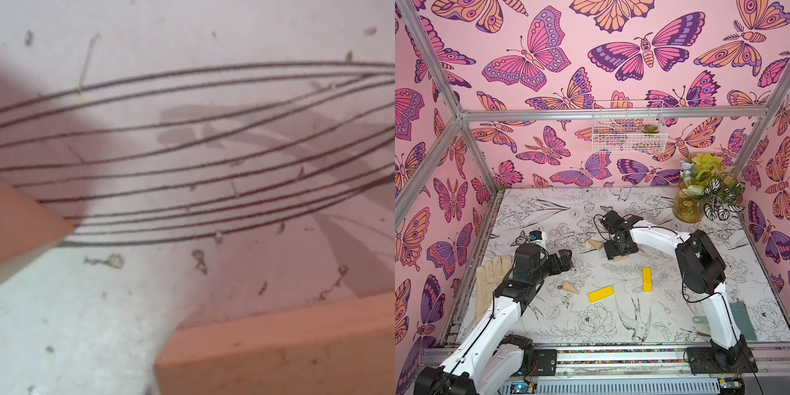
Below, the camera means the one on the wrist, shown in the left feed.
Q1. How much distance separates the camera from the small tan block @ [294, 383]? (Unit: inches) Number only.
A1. 2.9

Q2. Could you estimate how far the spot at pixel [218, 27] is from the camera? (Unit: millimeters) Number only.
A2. 81

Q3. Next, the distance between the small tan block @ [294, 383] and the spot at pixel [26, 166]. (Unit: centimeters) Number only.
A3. 7.6

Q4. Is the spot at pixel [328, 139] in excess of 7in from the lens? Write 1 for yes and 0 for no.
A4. 0

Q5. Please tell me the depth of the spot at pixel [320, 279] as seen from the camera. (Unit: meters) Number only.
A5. 0.083

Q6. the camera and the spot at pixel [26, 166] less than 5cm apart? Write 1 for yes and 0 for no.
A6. 0

